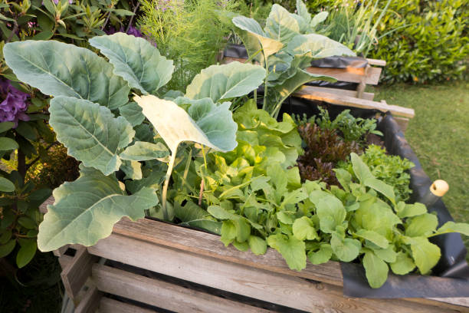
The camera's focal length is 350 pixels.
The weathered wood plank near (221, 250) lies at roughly seventy-nine centimetres from the camera.
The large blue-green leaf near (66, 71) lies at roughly seventy-six centimetres from the camera.
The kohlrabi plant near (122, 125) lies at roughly seventy-four centimetres from the camera.
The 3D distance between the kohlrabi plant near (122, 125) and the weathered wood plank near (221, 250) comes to thirty-five centimetres.
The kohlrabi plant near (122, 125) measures fifty-nine centimetres across.
